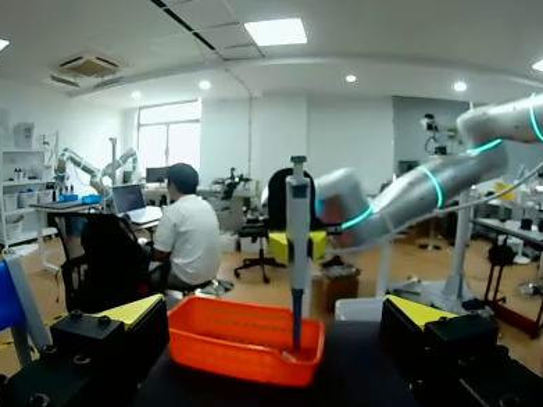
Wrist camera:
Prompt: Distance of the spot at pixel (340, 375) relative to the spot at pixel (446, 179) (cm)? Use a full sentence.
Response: distance from the spot at pixel (446, 179) to the spot at pixel (340, 375) is roughly 43.4 centimetres

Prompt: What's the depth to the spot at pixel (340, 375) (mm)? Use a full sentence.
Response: The spot at pixel (340, 375) sits 463 millimetres from the camera.

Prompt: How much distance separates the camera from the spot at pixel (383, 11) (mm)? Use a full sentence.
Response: The estimated depth of the spot at pixel (383, 11) from the camera is 2219 millimetres.

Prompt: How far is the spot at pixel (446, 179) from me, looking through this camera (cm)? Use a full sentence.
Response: In camera coordinates, the spot at pixel (446, 179) has a depth of 52.7 centimetres.

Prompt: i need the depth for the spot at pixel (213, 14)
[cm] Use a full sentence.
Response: Relative to the camera, the spot at pixel (213, 14) sits at a depth of 239.3 centimetres.

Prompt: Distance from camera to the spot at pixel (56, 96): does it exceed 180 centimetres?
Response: Yes.

